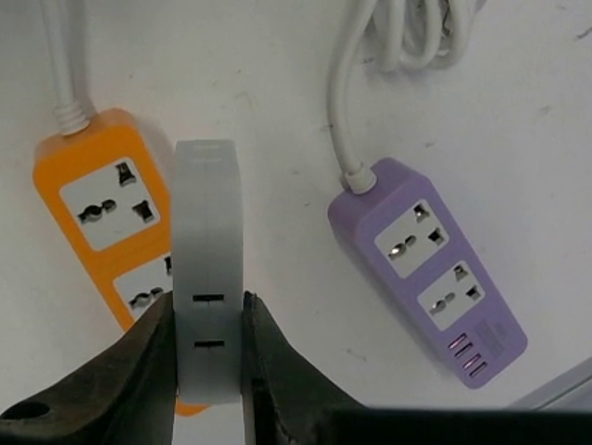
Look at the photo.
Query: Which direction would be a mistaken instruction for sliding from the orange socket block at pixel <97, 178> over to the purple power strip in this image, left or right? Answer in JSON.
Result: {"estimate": "left"}
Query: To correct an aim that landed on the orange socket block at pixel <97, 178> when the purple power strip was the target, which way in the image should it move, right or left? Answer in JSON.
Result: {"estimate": "right"}
